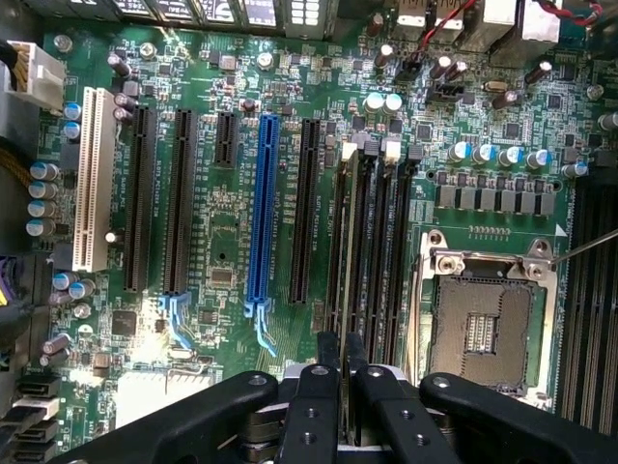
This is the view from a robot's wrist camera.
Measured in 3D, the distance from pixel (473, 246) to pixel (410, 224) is 1.4 inches.
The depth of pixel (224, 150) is 7.2 inches.
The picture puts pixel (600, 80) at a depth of 7.6 inches.
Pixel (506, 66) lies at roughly 7.5 inches from the camera.
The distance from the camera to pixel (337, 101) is 7.5 inches.
